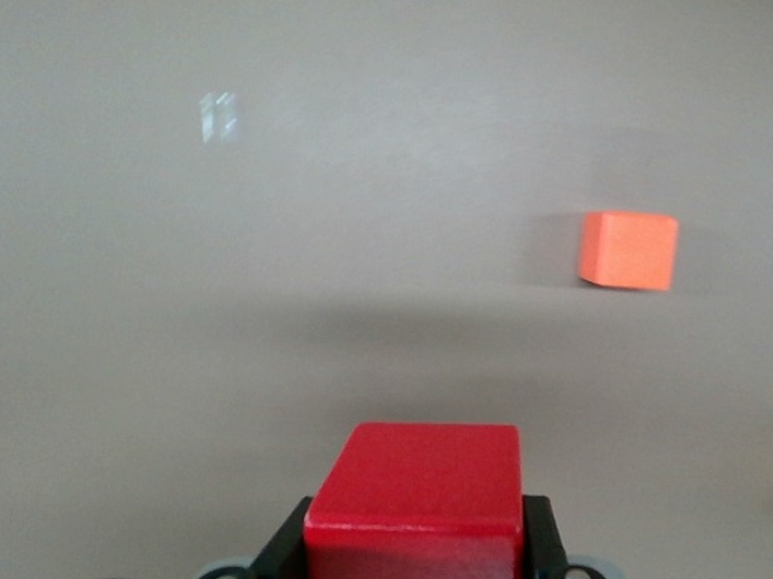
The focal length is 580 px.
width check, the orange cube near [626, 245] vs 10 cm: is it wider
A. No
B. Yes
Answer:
A
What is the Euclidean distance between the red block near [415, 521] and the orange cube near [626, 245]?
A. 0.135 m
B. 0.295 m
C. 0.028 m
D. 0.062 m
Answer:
B
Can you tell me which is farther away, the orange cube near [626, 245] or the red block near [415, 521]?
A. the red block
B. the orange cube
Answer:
B
